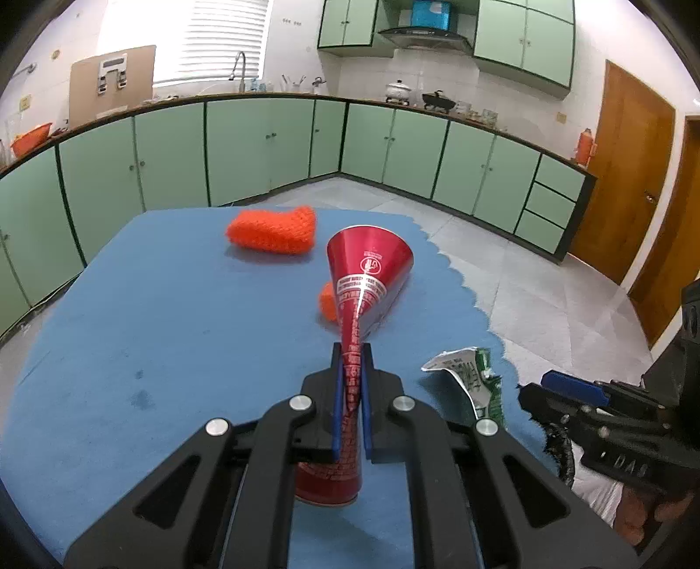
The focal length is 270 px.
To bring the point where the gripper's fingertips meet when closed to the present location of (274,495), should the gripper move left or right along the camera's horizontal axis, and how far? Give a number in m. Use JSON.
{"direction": "left", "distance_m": 0.017}

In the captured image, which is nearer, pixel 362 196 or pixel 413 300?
pixel 413 300

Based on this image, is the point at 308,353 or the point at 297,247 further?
the point at 297,247

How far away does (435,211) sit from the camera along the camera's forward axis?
6.673 feet

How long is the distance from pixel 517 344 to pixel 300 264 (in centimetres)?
103.8

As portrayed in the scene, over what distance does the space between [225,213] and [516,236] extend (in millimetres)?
2041

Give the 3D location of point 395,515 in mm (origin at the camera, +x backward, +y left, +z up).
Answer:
(-123, -27, -145)

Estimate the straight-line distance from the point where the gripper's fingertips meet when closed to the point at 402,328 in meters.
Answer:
0.136

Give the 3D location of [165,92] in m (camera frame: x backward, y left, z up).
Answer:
(-1.089, 1.250, 1.297)

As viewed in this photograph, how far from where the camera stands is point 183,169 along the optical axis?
3.895ft

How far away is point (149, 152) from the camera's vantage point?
0.952 metres

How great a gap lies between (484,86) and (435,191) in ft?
3.969

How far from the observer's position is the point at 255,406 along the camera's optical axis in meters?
0.177

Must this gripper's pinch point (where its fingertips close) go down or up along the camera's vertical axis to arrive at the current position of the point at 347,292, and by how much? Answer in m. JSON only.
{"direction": "up", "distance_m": 0.033}

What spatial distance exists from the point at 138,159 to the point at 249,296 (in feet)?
4.423

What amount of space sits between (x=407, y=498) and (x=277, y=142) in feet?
6.498

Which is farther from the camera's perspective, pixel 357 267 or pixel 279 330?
pixel 279 330

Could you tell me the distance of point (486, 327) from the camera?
0.263 m

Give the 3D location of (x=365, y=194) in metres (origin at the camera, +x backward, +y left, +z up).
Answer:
(-2.125, -0.105, 0.765)

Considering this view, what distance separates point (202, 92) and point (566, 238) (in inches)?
113.66

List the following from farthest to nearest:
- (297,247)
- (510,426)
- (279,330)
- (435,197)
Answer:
(435,197) → (297,247) → (279,330) → (510,426)

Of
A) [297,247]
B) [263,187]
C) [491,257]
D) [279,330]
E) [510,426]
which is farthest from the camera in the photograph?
[263,187]

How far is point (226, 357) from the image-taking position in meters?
0.206

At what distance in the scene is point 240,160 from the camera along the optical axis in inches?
58.31

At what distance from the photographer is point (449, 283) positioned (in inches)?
12.54

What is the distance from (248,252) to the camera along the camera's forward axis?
332 mm

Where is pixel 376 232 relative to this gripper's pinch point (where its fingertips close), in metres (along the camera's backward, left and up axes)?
(-0.013, -0.013, 0.065)
